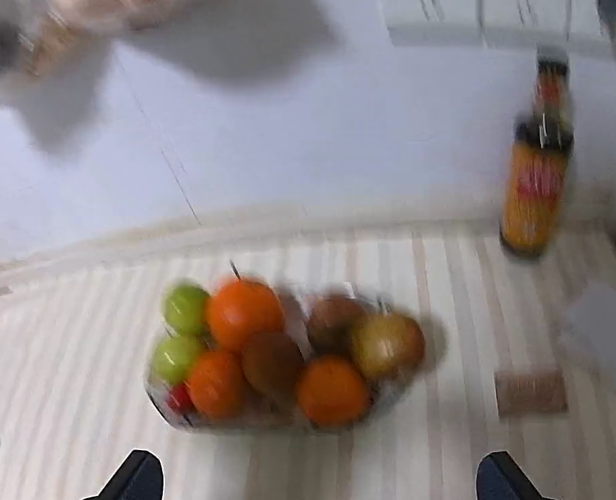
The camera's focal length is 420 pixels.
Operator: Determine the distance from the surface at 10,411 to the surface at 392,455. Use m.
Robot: 0.520 m.
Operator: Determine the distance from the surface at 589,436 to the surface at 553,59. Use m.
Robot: 0.354 m.
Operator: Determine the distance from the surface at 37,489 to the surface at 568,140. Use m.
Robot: 0.700 m.
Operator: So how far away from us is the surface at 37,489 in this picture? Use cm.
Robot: 37.2 cm.
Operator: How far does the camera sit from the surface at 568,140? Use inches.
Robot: 13.7 in.
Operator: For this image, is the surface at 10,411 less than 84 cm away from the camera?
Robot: Yes.
